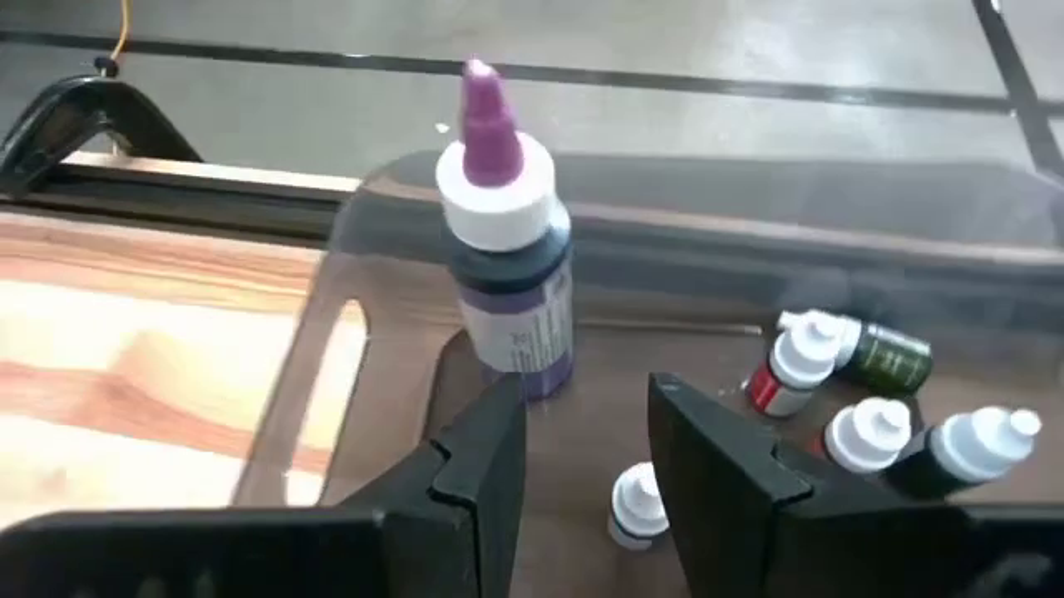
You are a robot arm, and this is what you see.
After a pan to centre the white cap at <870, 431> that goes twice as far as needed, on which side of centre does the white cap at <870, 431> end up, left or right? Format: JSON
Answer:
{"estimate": "left"}
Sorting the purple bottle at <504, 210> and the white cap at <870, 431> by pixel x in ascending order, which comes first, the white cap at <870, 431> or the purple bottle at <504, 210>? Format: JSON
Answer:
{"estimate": "the purple bottle"}
